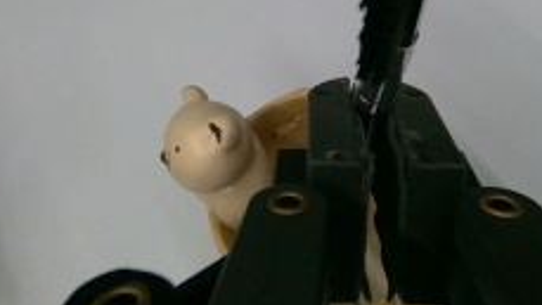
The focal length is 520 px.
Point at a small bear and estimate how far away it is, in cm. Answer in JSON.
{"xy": [214, 157], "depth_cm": 14.1}
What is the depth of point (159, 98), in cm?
27.8
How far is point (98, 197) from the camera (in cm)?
25.5
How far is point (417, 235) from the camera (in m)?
0.078
